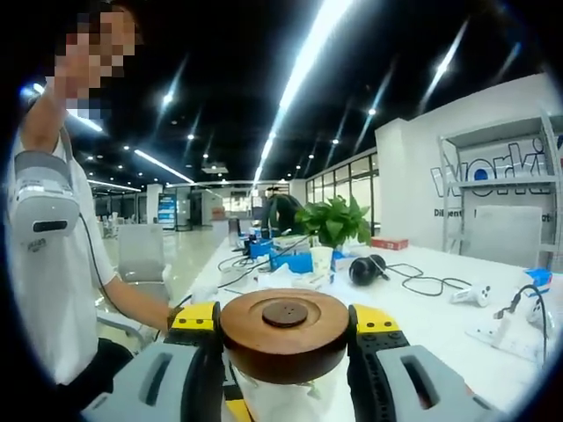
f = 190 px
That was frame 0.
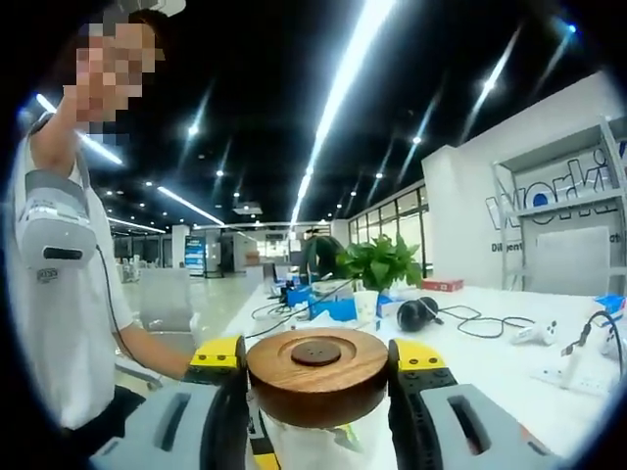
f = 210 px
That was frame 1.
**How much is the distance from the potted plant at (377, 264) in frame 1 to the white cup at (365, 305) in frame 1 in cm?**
22.5

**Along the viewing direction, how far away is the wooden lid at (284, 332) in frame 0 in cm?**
8.0

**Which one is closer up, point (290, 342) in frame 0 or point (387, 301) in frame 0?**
point (290, 342) in frame 0

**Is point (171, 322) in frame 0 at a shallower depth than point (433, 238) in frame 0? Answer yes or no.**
yes

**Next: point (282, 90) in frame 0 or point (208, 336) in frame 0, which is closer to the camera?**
point (208, 336) in frame 0

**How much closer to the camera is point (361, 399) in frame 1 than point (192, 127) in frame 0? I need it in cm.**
292.3

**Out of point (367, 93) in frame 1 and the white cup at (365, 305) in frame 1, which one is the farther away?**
point (367, 93) in frame 1

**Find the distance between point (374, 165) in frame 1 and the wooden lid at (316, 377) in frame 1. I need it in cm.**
405.7

